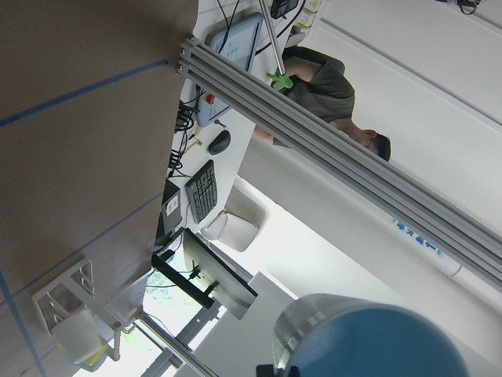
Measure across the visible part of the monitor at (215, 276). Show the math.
True size ~ 30.9 cm
Opposite edges: (183, 246), (248, 307)
Apparent size = sqrt((248 - 183)**2 + (307 - 246)**2) = 89 px
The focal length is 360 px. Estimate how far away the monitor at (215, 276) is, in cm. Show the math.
Distance from the camera = focal length * true size / apparent size = 360 * 30.9 / 89 = 125.0 cm
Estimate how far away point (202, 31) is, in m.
0.83
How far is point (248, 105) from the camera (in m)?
0.60
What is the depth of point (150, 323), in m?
1.44
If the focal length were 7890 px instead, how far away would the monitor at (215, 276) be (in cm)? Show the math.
Distance from the camera = focal length * true size / apparent size = 7890 * 30.9 / 89 = 2739.3 cm
